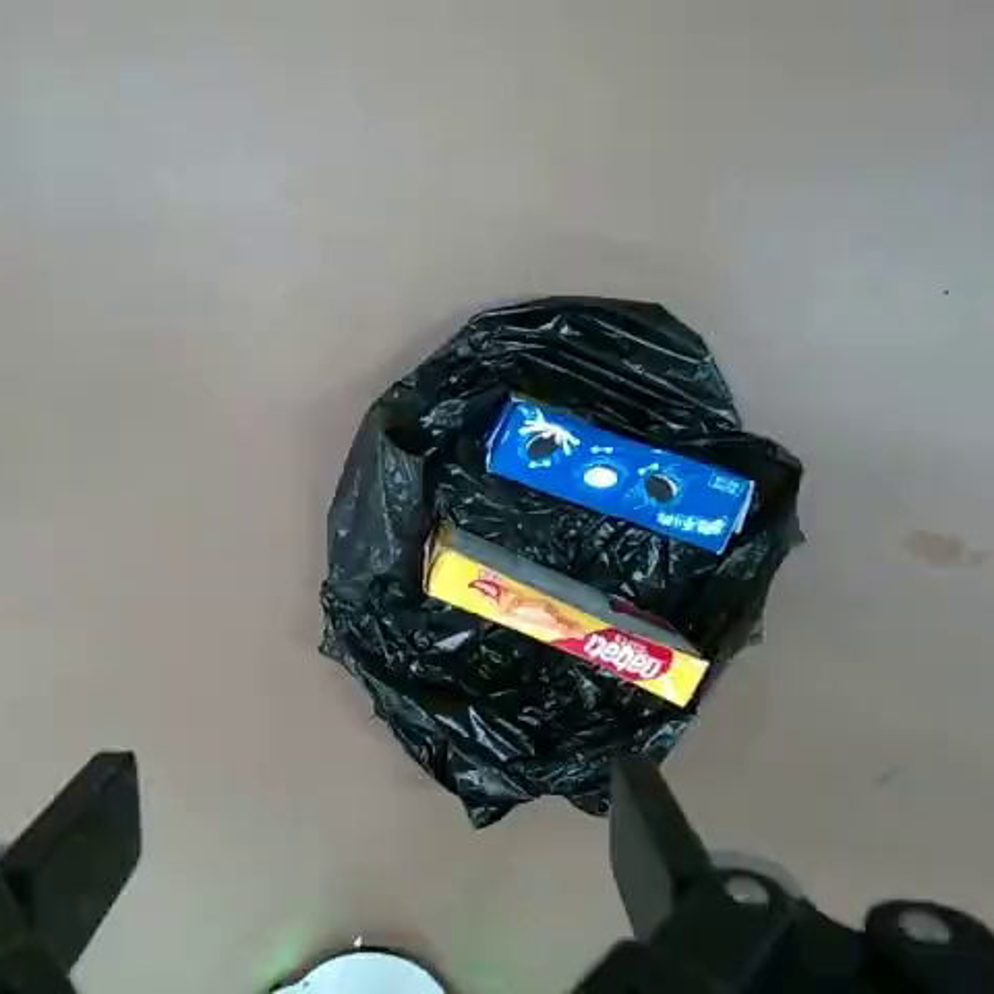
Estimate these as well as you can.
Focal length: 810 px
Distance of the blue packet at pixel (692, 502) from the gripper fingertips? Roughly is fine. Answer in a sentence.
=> The straight-line distance between the gripper tips and the blue packet at pixel (692, 502) is 17 in.
